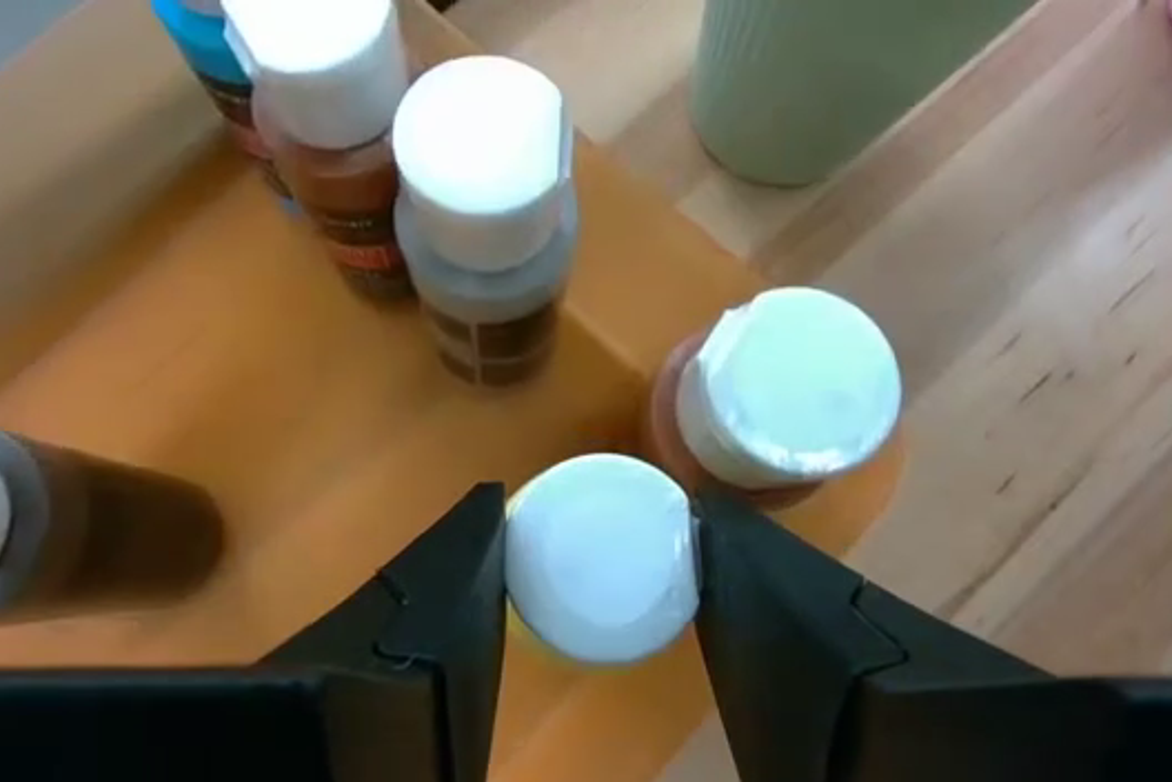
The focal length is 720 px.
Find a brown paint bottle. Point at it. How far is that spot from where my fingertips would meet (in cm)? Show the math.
Where the fingertips would meet: pixel (595, 532), depth ≈ 11.0 cm
Brown paint bottle: pixel (604, 563), depth ≈ 9.1 cm
Forward = object depth − fingertip depth = 9.1 − 11.0 = -1.9 cm
Right of the fingertips ≈ -0.1 cm
Down from the fingertips ≈ 0.1 cm
Straight-line distance = √(forward² + right² + down²) = √((-1.9)² + (-0.1)² + 0.1²) = 1.9 cm
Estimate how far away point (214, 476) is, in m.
0.188
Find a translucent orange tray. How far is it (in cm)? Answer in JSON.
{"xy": [78, 354], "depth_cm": 19.2}
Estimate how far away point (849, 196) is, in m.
0.209
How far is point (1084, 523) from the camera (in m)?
0.191
